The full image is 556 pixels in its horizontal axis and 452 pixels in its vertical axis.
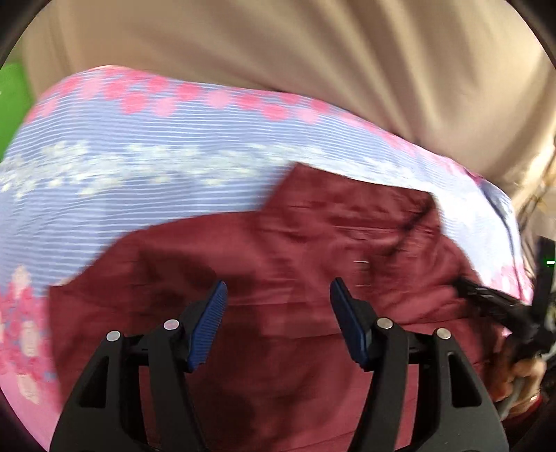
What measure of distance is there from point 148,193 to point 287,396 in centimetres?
21.5

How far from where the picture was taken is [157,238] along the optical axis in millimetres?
156

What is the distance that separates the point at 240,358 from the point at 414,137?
454mm

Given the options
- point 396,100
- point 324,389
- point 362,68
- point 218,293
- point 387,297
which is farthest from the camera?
point 396,100

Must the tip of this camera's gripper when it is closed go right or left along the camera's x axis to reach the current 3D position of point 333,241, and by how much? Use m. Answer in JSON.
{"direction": "right", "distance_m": 0.052}

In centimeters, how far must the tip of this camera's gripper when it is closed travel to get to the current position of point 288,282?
4.1

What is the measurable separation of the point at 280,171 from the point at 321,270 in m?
0.107

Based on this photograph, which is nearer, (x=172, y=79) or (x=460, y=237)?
(x=172, y=79)

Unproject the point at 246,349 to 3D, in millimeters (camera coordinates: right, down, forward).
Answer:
(-23, 92, 140)

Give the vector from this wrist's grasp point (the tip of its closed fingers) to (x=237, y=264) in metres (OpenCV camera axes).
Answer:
(-0.030, -0.006, 0.030)

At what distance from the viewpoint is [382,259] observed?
19.7 centimetres

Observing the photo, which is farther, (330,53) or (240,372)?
(330,53)

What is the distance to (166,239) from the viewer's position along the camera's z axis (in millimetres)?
157

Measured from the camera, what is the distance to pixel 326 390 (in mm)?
126

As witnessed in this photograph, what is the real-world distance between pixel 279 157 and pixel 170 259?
6.06 inches

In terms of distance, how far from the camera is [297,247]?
180mm

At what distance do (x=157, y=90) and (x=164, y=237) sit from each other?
21.8 centimetres

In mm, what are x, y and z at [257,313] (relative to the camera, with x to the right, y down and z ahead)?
(-15, 68, 156)

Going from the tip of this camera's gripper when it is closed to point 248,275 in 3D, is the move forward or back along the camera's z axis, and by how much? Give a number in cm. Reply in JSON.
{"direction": "forward", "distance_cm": 3.1}

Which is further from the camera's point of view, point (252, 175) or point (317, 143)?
point (317, 143)

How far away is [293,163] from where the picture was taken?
219 mm

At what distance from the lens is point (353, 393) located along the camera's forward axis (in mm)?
128

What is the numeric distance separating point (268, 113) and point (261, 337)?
0.267 metres

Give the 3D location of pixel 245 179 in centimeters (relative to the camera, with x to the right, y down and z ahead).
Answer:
(-3.1, -4.7, 20.6)

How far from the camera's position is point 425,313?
7.09 inches

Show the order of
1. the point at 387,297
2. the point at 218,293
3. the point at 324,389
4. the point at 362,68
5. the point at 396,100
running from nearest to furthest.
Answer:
the point at 218,293 < the point at 324,389 < the point at 387,297 < the point at 362,68 < the point at 396,100

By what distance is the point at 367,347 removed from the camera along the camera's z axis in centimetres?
6.5
